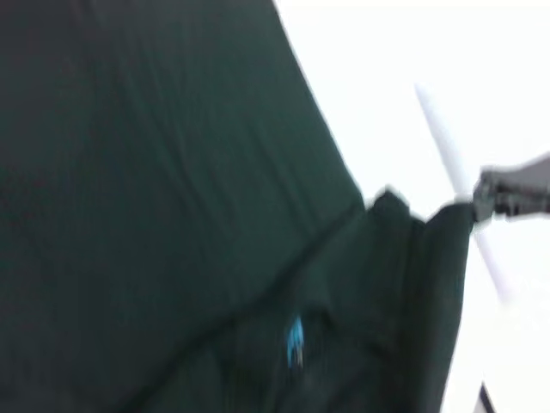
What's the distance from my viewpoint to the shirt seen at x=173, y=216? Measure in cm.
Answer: Roughly 31.6 cm.
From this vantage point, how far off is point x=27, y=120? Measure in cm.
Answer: Roughly 25.6 cm.
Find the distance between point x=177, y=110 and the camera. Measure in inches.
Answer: Roughly 13.9 in.
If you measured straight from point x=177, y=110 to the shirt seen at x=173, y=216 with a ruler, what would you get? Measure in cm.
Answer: Roughly 8.1 cm.
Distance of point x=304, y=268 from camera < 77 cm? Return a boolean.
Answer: True
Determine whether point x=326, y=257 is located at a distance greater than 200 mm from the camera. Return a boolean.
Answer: True
